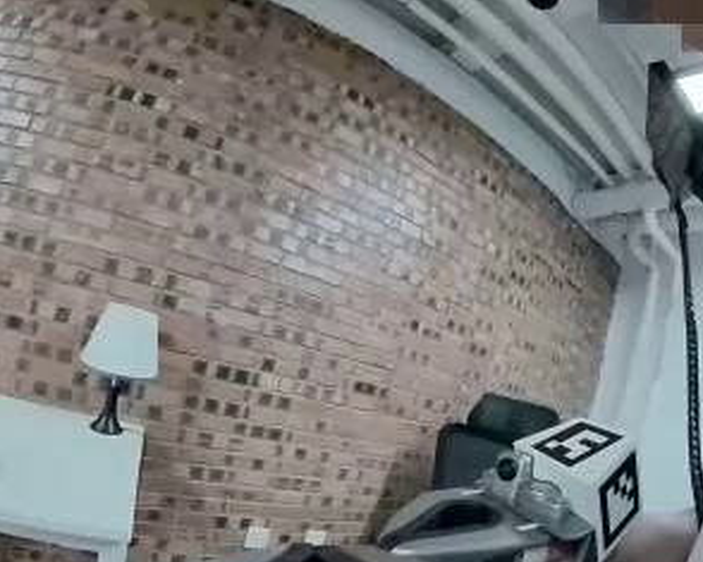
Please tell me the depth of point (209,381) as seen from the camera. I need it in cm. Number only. 105.1
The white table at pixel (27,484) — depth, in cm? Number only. 42.2
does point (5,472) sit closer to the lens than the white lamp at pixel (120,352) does Yes
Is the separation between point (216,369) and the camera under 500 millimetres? No
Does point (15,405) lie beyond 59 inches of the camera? No
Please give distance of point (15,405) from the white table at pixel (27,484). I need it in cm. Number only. 45.9
